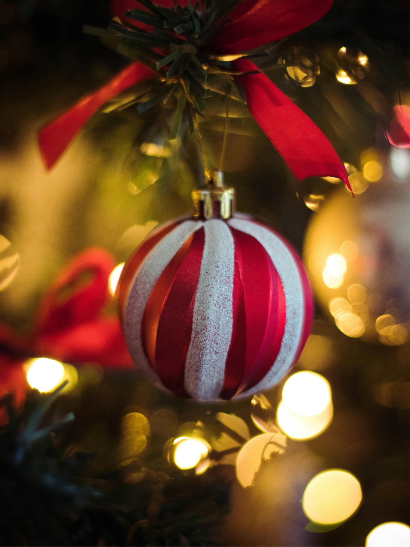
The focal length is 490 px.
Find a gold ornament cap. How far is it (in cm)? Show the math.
Position in the image: (214, 199)
Edge pixels: (206, 220), (223, 173)
Size in the image = √((223 - 206)² + (220 - 173)²) = 50 px
Physical size ≈ 1.6 cm
Distance from the camera = focal length × physical size / size in the image = 490 × 1.6 / 50 = 15.7 cm
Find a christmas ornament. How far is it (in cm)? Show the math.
Position in the image: (215, 302)
Edge pixels: (215, 175), (220, 397)
Size in the image = √((220 - 215)² + (397 - 175)²) = 222 px
Physical size ≈ 6.7 cm
Distance from the camera = focal length × physical size / size in the image = 490 × 6.7 / 222 = 14.8 cm
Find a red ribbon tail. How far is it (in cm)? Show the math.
Position in the image: (289, 128)
Edge pixels: (234, 62), (350, 190)
Size in the image = √((350 - 234)² + (190 - 62)²) = 173 px
Physical size ≈ 5.3 cm
Distance from the camera = focal length × physical size / size in the image = 490 × 5.3 / 173 = 15.0 cm
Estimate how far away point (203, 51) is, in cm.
14.6
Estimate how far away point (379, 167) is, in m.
0.23
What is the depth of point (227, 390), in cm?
15.3
